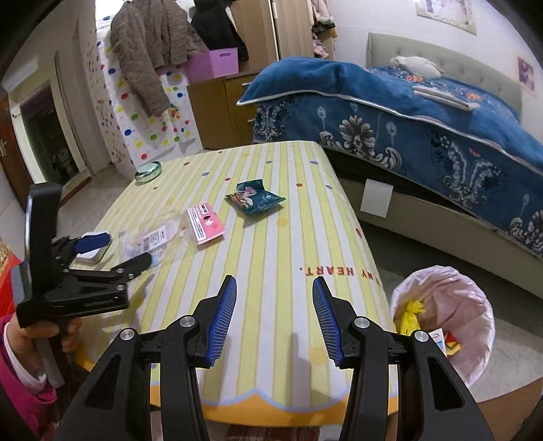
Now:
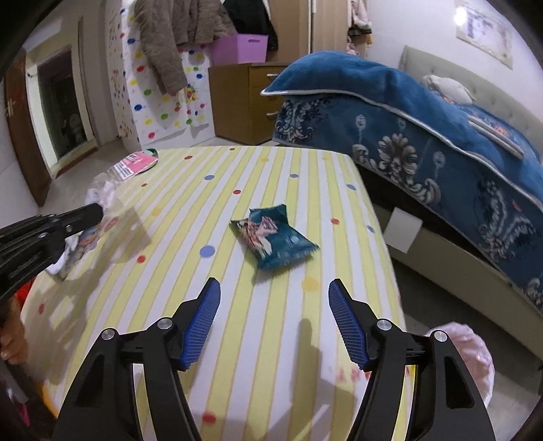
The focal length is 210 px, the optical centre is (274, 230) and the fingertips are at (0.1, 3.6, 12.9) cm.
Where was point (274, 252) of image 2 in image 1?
[254, 204]
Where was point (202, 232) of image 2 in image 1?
[206, 206]
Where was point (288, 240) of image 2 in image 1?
[264, 197]
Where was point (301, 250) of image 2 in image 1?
[274, 202]
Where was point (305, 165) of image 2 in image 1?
[277, 153]
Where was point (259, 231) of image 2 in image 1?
[244, 195]
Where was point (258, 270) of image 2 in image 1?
[246, 219]
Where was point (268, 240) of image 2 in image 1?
[250, 197]
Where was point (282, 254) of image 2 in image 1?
[260, 205]
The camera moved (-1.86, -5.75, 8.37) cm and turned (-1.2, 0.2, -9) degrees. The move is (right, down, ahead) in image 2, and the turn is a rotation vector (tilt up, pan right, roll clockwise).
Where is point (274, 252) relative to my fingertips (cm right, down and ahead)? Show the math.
Same point in image 1: (254, 204)
Lens distortion: small
Without the rotation = (254, 204) rotated by (1.2, -0.2, 9) degrees = (258, 197)
Shift in y = 197 - 252 = -55 px
Pixels from centre = 197 - 230 = -33 px
Depth = (focal length * move down - pixels from centre * move ahead) / shift = (210 * (-5.75) - (-33) * 8.37) / (-55) = (-1207.5 - (-276.21)) / (-55) = -931.29 / (-55) = 16.9 cm
Right of the camera = (x - centre x) * depth / focal length = (274 - 274) * 16.9 / 210 = 0.0 cm
Down from the camera = (y - centre y) * depth / focal length = (252 - 230) * 16.9 / 210 = 1.8 cm
From the fingertips = (right, down, depth) - fingertips = (0.0, 1.8, 16.9) - (0.1, 3.6, 12.9) = (-0.1, -1.8, 4.0) cm
Would closing now pinch that exact spot? no
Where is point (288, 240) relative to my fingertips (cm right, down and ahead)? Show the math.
Same point in image 1: (264, 197)
Lens distortion: small
Without the rotation = (264, 197) rotated by (1.2, -0.2, 9) degrees = (269, 191)
Shift in y = 191 - 240 = -49 px
Pixels from centre = 191 - 230 = -39 px
Depth = (focal length * move down - pixels from centre * move ahead) / shift = (210 * (-5.75) - (-39) * 8.37) / (-49) = (-1207.5 - (-326.43)) / (-49) = -881.07 / (-49) = 18.0 cm
Right of the camera = (x - centre x) * depth / focal length = (288 - 274) * 18.0 / 210 = 1.2 cm
Down from the camera = (y - centre y) * depth / focal length = (240 - 230) * 18.0 / 210 = 0.9 cm
From the fingertips = (right, down, depth) - fingertips = (1.2, 0.9, 18.0) - (0.1, 3.6, 12.9) = (1.1, -2.7, 5.1) cm
Would closing now pinch that exact spot? no
